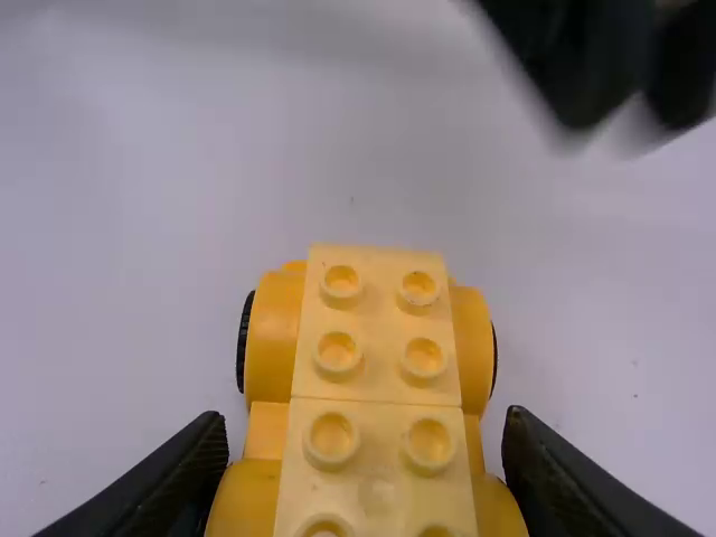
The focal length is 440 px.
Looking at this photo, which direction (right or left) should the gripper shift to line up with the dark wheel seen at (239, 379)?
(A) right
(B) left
B
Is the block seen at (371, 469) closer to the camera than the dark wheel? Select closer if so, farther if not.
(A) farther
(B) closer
B
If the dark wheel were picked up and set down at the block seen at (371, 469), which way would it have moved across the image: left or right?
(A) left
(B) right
B
